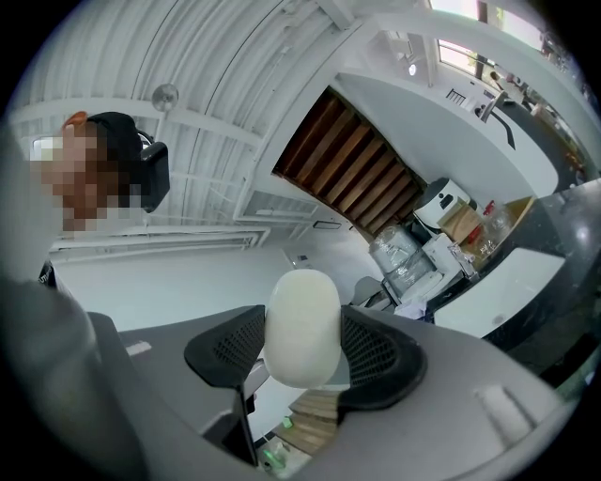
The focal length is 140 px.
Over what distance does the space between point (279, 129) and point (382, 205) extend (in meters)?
2.025

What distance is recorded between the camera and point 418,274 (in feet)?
4.258

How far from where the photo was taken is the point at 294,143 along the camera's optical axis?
168.0cm

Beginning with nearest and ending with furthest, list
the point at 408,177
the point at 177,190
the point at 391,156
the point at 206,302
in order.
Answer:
the point at 177,190, the point at 206,302, the point at 391,156, the point at 408,177

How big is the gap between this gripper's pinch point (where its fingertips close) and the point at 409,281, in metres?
1.813

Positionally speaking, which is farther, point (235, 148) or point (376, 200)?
point (376, 200)

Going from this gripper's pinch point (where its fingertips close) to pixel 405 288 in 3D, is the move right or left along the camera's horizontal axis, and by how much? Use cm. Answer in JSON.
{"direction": "right", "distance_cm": 120.0}

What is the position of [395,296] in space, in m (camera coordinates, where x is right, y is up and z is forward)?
(1.139, -0.729, 1.479)

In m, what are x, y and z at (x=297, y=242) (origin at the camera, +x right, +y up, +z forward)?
(-0.136, -0.143, 3.427)

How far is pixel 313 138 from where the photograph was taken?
5.258 feet

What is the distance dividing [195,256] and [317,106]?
2.667 metres

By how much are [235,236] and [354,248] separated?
417.6 centimetres

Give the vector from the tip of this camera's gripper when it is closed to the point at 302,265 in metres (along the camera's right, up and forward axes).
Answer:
(0.008, -0.561, 2.908)

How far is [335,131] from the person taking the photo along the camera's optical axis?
153.4cm

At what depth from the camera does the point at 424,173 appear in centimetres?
157.0

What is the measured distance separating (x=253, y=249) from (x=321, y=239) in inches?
87.33

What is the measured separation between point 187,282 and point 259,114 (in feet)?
7.350

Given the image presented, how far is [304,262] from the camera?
10.153ft

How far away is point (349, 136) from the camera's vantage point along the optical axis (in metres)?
1.643

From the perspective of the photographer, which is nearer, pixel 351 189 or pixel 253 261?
pixel 351 189

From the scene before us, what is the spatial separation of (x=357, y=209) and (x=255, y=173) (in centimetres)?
174.6

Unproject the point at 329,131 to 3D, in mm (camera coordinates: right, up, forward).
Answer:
(344, 1375, 1590)

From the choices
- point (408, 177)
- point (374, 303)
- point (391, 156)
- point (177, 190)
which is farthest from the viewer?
point (374, 303)

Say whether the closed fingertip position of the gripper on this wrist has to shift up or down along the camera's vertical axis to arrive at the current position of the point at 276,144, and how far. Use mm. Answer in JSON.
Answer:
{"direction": "up", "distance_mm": 1095}

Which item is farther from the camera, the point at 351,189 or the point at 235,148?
the point at 351,189

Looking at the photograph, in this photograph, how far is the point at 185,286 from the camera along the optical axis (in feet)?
4.845

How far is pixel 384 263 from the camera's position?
1581 millimetres
